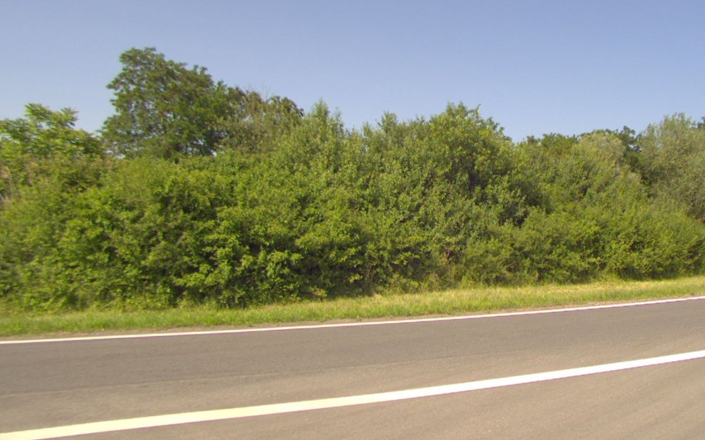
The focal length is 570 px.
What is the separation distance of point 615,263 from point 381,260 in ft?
34.7

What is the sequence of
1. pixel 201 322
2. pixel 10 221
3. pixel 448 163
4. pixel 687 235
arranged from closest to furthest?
pixel 201 322, pixel 10 221, pixel 448 163, pixel 687 235

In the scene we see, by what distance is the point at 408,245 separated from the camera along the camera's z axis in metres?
16.6

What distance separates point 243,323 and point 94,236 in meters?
5.00

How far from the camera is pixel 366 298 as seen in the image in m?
13.8

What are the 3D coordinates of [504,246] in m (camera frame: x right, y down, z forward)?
(5.20, 0.87, 19.10)

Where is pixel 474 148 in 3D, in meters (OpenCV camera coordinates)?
(4.89, -2.77, 22.57)

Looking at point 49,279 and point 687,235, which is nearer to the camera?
point 49,279

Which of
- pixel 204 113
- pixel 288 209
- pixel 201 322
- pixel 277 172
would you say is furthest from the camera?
pixel 204 113

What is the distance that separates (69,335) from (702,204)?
53.1 metres

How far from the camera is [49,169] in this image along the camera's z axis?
19.6m

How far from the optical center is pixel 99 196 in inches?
574

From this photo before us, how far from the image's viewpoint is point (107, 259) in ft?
45.6

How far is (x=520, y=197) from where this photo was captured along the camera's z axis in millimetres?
20654

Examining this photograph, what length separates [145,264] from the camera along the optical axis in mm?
13421

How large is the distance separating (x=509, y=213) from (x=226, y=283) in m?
11.3

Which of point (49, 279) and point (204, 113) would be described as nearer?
point (49, 279)

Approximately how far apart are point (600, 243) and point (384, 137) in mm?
9521

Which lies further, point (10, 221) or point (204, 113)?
point (204, 113)

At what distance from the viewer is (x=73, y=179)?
64.2ft

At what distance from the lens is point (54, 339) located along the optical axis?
369 inches

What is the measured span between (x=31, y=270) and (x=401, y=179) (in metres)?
10.4

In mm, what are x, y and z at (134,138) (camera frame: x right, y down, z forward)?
(-16021, -5836, 44747)
